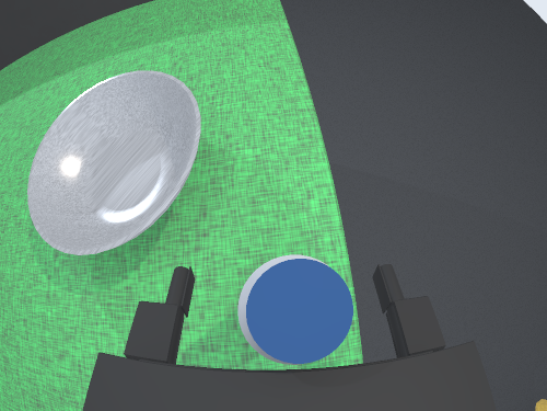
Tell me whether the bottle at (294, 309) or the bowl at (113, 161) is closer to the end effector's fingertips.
the bottle
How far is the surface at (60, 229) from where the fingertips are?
17.2 centimetres
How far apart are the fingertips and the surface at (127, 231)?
12.0 centimetres
